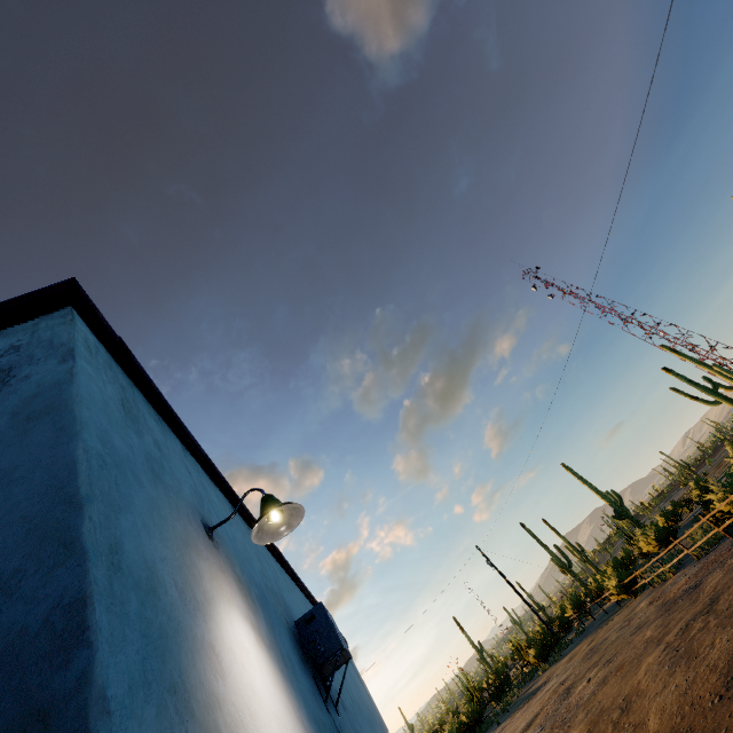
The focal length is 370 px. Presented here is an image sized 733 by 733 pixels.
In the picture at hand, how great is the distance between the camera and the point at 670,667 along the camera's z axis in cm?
657

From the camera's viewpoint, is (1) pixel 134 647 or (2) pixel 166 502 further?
(2) pixel 166 502

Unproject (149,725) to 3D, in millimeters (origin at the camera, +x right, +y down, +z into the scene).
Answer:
(-673, 1113, 1136)

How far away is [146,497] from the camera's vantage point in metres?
2.09

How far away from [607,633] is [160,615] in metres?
22.8

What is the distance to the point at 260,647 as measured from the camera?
2.70 metres

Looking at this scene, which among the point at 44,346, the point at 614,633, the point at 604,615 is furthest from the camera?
the point at 604,615

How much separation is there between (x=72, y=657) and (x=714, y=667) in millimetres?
7919

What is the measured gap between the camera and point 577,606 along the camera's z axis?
1328 inches

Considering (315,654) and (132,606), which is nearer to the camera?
(132,606)

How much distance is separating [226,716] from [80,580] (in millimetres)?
987

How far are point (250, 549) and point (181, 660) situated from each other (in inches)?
124

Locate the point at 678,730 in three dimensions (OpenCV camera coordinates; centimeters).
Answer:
(411, 479, 482)

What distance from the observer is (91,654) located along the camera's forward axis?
3.59ft

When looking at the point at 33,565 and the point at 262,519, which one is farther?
the point at 262,519

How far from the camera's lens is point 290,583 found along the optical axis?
647cm

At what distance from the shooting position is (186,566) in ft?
6.99

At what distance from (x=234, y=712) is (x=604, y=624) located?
27895mm

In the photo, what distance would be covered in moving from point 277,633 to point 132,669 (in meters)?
2.75

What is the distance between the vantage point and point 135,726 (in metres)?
1.08

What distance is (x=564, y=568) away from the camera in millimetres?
36656

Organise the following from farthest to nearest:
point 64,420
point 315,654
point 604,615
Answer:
point 604,615 → point 315,654 → point 64,420

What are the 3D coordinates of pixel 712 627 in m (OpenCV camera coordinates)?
(6.17, 4.64, 6.53)
